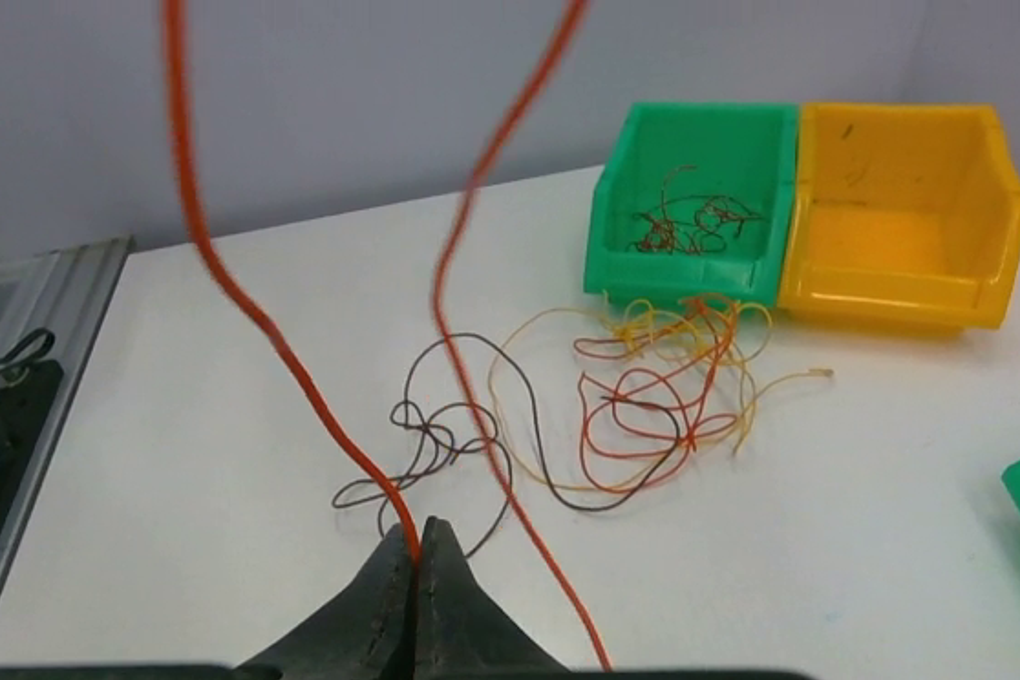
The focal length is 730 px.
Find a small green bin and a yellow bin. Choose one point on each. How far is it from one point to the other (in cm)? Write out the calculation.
Small green bin: pixel (693, 192), depth ~ 56.9 cm
Yellow bin: pixel (909, 200), depth ~ 52.4 cm
Offset across the image ~ 14.5 cm
Depth offset = 56.9 - 52.4 = 4.5 cm
Straight-line distance = sqrt(offset across the image**2 + depth offset**2) = sqrt(14.5**2 + 4.5**2) = 15.2 cm
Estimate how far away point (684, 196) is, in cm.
57.0
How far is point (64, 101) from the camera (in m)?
0.598
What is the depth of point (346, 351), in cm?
51.2
